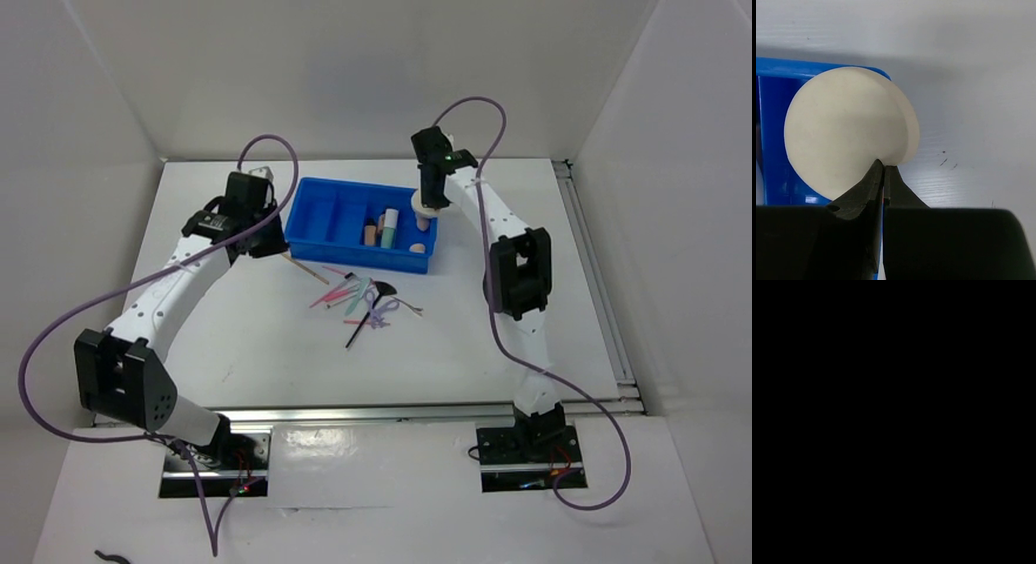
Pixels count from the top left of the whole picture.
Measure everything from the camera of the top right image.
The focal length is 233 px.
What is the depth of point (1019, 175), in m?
0.27
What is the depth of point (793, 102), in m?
0.14
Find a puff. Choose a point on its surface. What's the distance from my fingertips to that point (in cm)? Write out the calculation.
Where the fingertips would meet: pixel (885, 166), depth ~ 14.9 cm
Puff: pixel (848, 132), depth ~ 13.7 cm
Forward = object depth - fingertip depth = 13.7 - 14.9 = -1.2 cm
Right of the fingertips ~ -2.1 cm
Down from the fingertips ~ -2.1 cm
Total distance = sqrt(forward**2 + right**2 + down**2) = sqrt((-1.2)**2 + (-2.1)**2 + (-2.1)**2) = 3.2 cm
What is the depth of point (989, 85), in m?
0.24
